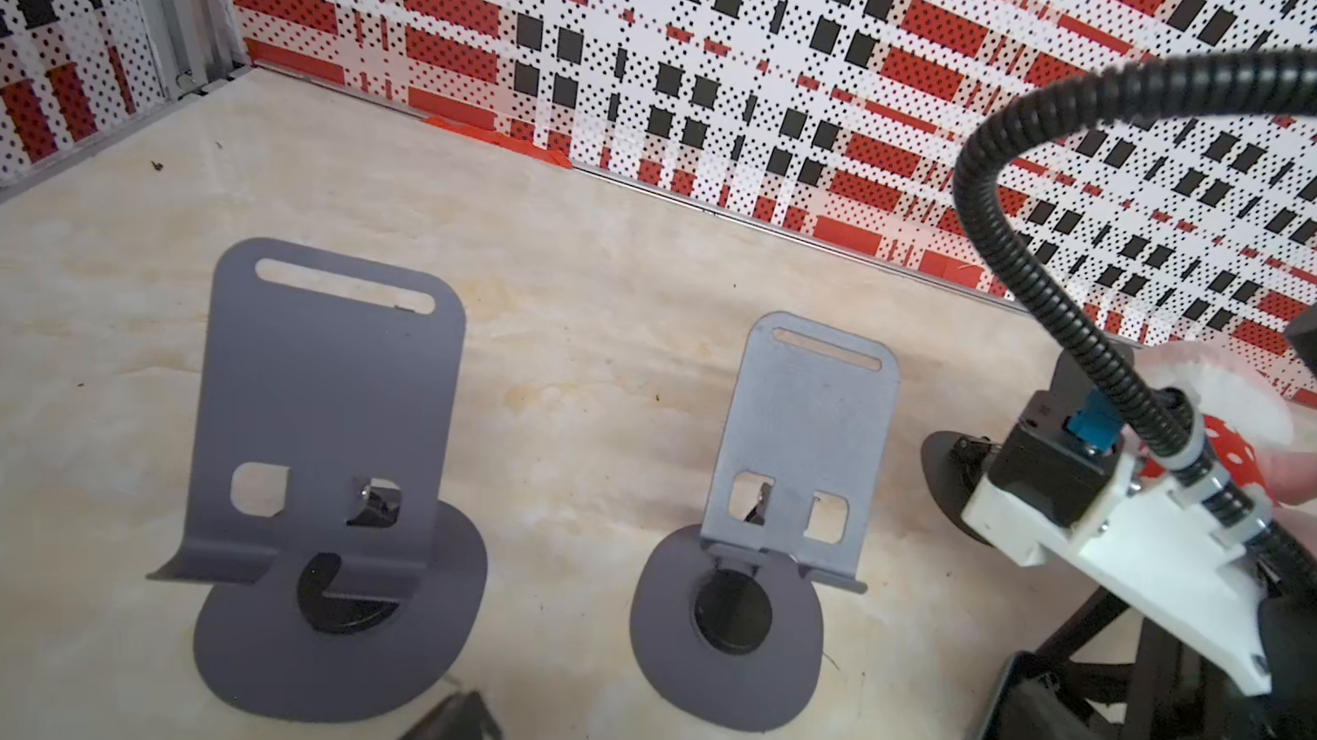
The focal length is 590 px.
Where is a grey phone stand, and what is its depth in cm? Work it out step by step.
Pixel: (362, 377)
Endpoints: (289, 719), (383, 264)
Apparent size = sqrt((383 - 289)^2 + (719 - 264)^2) = 465 px
Physical size ≈ 13.6 cm
Depth = focal length * physical size / apparent size = 590 * 13.6 / 465 = 17.3 cm
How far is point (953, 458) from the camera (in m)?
0.373
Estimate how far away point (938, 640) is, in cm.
27.8
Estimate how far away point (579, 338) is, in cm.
33.9
